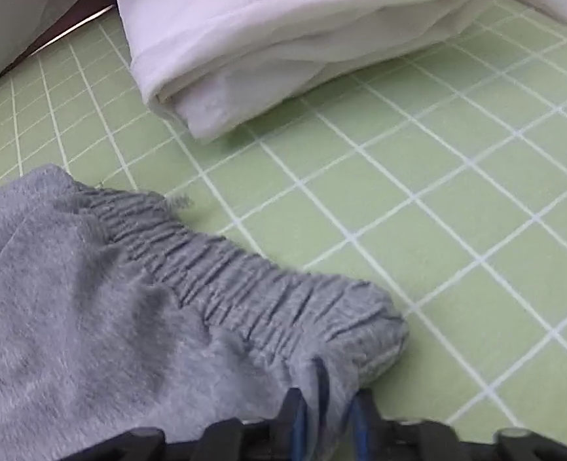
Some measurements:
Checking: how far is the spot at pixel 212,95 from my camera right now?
251 millimeters
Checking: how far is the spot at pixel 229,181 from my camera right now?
263 millimeters
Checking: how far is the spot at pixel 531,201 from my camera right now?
209 millimeters
